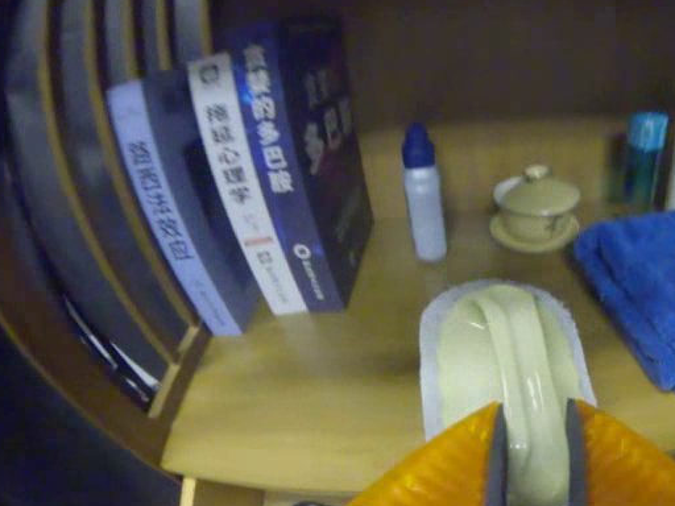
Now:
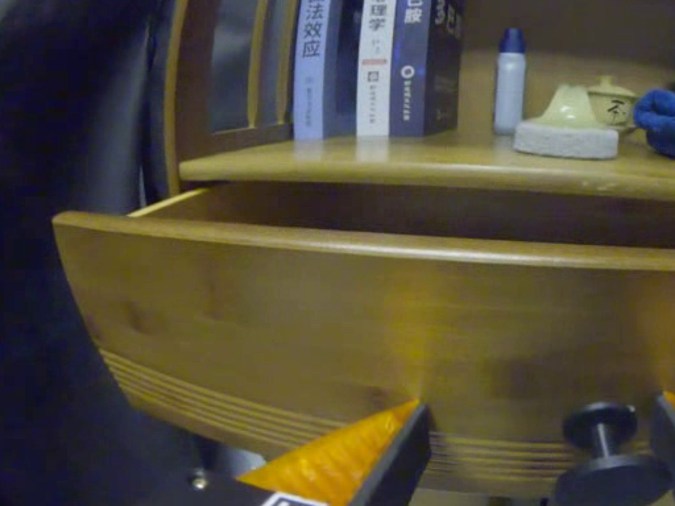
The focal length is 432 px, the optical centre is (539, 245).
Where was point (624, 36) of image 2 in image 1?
[556, 84]
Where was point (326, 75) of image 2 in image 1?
[212, 269]
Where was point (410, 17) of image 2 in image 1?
[278, 184]
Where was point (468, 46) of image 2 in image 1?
[365, 130]
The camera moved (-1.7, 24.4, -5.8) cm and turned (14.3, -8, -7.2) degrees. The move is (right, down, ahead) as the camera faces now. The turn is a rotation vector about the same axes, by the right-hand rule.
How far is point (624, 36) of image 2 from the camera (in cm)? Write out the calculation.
Same point in image 1: (556, 84)
Lens distortion: too large to triangulate
Depth by eye ~ 50.4 cm
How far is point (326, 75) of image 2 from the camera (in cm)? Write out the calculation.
Same point in image 1: (212, 269)
Lens distortion: too large to triangulate
Depth by eye ~ 33.9 cm
